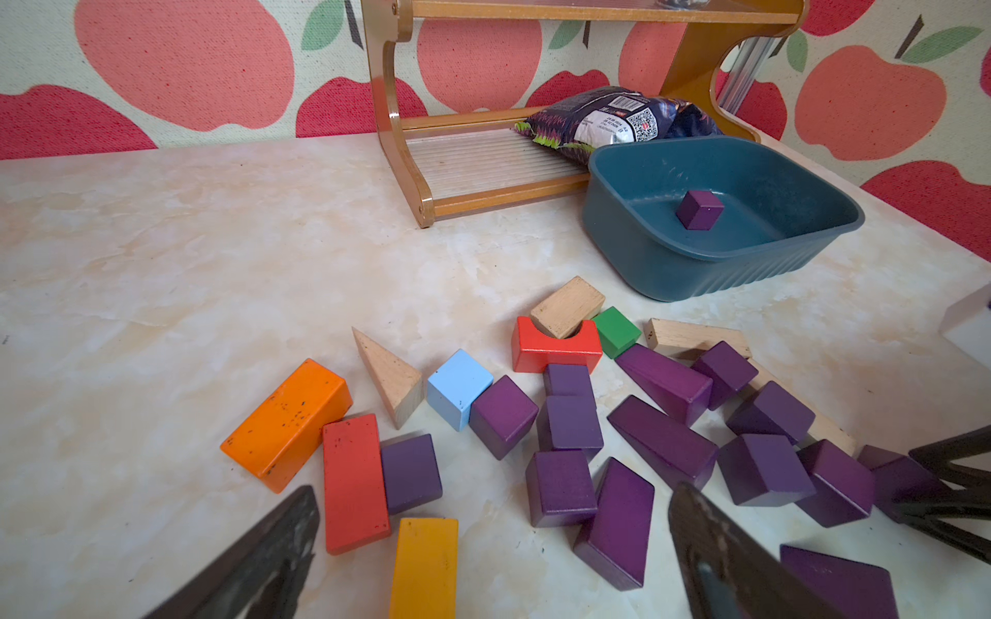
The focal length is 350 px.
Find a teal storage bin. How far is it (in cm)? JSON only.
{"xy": [786, 213], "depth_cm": 36.1}
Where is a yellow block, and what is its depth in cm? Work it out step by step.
Pixel: (425, 579)
Opposite edges: (395, 567), (456, 570)
Size in the image = √((456 − 395)² + (570 − 567)²) = 61 px
Actual size ≈ 2.8 cm
Depth = focal length × actual size / size in the image = 350 × 2.8 / 61 = 16.1 cm
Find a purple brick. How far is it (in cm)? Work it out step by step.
Pixel: (614, 536)
Opposite edges: (603, 577), (641, 478)
Size in the image = √((641 − 603)² + (577 − 478)²) = 106 px
Actual size ≈ 5.4 cm
Depth = focal length × actual size / size in the image = 350 × 5.4 / 106 = 17.8 cm
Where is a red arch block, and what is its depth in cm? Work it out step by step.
Pixel: (538, 349)
Opposite edges: (511, 344), (600, 344)
Size in the image = 600 − 511 = 89 px
Actual size ≈ 6.1 cm
Depth = focal length × actual size / size in the image = 350 × 6.1 / 89 = 24.0 cm
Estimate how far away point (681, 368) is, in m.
0.246
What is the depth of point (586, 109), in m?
0.413
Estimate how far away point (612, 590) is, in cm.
17.8
